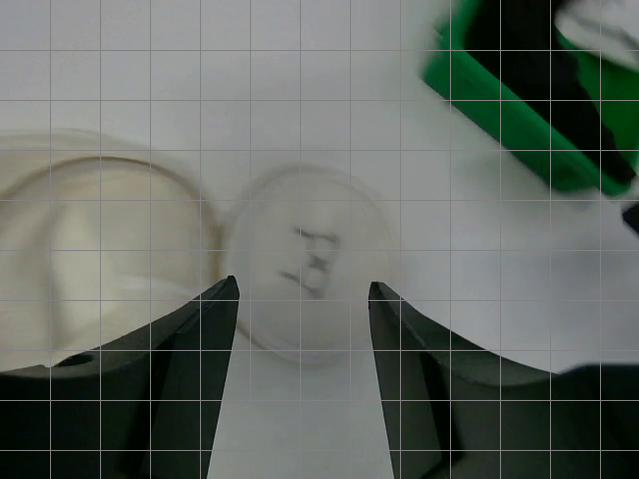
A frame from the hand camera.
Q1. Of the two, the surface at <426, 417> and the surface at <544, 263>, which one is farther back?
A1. surface at <544, 263>

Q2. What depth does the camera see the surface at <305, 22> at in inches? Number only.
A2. 13.6

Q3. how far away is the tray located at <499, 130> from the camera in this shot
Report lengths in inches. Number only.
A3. 15.3

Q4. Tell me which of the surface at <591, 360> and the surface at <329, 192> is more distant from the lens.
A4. surface at <591, 360>

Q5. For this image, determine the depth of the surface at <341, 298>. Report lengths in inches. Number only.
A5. 13.0

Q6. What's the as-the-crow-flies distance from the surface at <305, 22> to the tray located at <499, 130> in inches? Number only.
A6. 8.5

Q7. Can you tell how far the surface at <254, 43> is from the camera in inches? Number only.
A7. 12.9

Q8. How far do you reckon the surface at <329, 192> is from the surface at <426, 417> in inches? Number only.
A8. 10.8

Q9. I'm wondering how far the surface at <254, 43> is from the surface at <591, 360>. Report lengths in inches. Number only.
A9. 18.7

